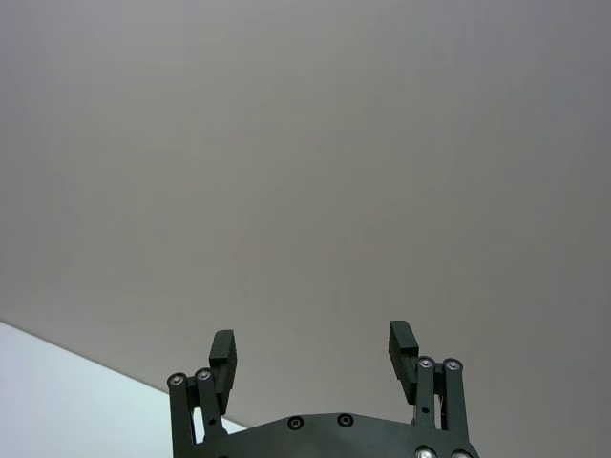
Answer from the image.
Could you check which is nearer to the camera, the spot at pixel column 398, row 114 or the spot at pixel column 93, row 135?
A: the spot at pixel column 93, row 135
B: the spot at pixel column 398, row 114
B
Along the camera's viewing axis, how much farther is the spot at pixel column 284, row 89 than the spot at pixel column 528, row 135?
A: 4cm
B: 3cm
C: 7cm
D: 2cm
C
how far away is the spot at pixel column 528, row 135 from the spot at pixel column 410, row 253
A: 20cm
B: 12cm
B
